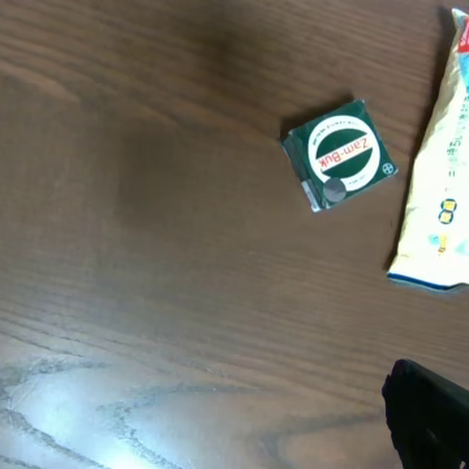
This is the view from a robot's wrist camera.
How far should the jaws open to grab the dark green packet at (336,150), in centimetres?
The dark green packet at (336,150) is approximately 6.3 centimetres in width.
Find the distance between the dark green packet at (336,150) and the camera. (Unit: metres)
The z-distance from the camera to the dark green packet at (336,150) is 0.302 metres.
